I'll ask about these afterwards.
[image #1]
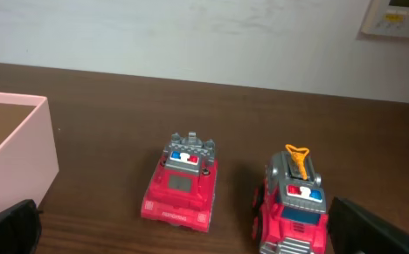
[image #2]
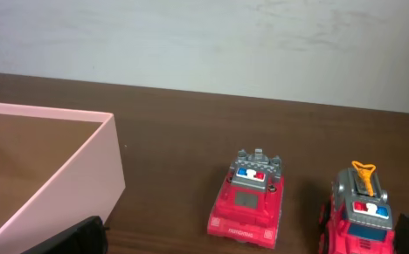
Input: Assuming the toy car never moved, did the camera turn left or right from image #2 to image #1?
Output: Right
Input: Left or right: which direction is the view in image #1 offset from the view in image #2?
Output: Right
